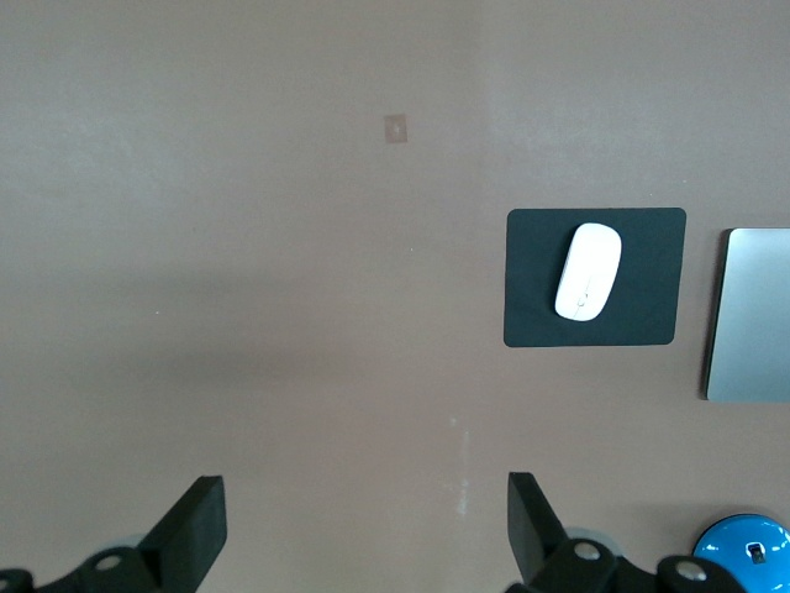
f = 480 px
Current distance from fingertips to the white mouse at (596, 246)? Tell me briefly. The straight-line distance between the gripper tips and the white mouse at (596, 246) is 17.6 in.
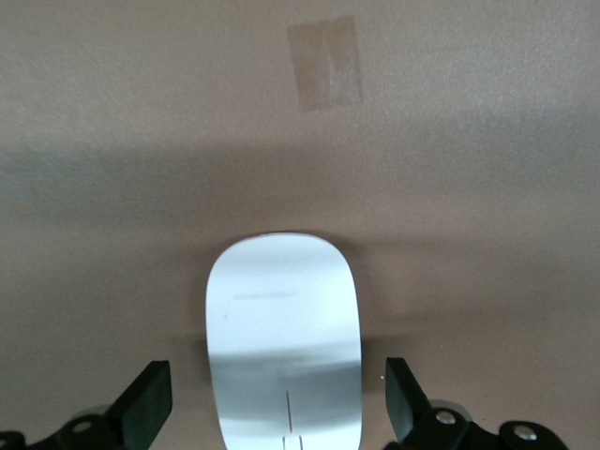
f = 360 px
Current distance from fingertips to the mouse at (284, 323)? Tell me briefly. The straight-line distance between the gripper tips and the mouse at (284, 323) is 1.3 in.
